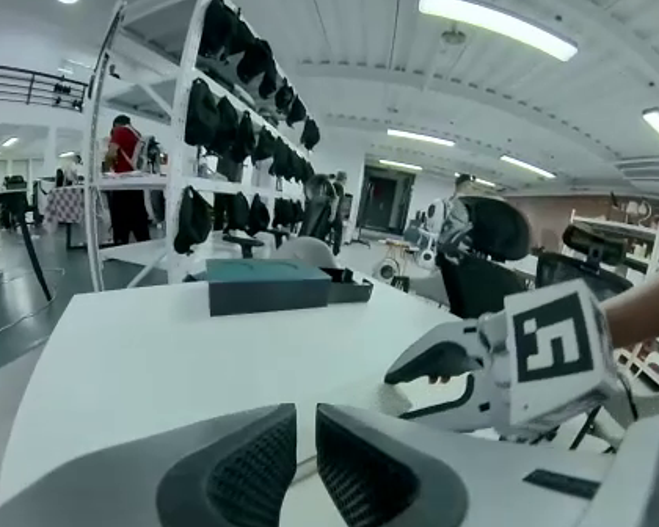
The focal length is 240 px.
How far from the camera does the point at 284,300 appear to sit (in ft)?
1.470

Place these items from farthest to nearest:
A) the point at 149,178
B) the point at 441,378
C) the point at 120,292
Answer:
the point at 149,178 > the point at 120,292 > the point at 441,378

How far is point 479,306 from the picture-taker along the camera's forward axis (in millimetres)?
714

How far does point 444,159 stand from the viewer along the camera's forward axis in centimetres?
444.5

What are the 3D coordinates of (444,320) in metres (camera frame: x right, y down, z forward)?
(0.283, 0.135, 0.543)

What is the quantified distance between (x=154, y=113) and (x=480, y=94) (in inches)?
141.53

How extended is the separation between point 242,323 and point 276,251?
34.54 inches

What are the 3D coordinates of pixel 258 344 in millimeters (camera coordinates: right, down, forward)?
(-108, 122, 335)

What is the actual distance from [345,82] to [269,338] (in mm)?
3883

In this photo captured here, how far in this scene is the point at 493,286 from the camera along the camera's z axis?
60.7 centimetres

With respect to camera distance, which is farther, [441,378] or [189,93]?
[189,93]

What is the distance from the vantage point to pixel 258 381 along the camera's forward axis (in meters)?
0.258

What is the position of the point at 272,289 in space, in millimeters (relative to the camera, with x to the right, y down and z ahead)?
(-106, 47, 427)

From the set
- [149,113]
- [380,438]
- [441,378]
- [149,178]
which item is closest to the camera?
[380,438]

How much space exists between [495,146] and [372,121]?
2.376 m

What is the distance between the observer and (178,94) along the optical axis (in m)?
0.670

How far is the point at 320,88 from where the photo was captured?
3.301 metres

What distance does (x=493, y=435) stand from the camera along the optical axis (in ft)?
0.699

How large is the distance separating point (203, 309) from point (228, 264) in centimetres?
11.4

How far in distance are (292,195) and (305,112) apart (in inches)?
28.34

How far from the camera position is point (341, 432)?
84mm

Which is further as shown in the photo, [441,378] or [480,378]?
[441,378]

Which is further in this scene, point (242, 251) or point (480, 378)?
point (242, 251)
